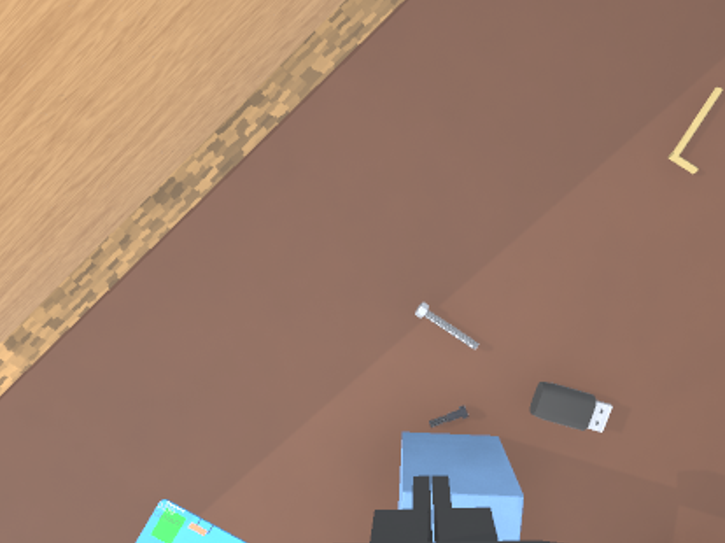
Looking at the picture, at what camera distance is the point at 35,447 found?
255mm

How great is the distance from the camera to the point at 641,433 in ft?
0.751

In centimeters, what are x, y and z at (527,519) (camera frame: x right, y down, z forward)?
(8.7, 12.9, 24.0)

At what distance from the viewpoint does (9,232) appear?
78.1 cm

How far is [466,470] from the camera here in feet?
0.667

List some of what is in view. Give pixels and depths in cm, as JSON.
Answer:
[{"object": "plug", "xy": [570, 407], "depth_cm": 22.0}, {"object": "hex key", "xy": [690, 132], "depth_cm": 20.7}, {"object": "bolt", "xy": [449, 417], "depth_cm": 23.1}]

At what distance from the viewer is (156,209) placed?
1.061 m

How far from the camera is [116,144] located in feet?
2.617

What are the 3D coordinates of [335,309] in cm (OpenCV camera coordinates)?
(-1.2, 1.9, 23.3)

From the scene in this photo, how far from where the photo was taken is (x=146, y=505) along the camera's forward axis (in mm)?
255

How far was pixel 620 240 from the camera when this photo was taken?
218 mm
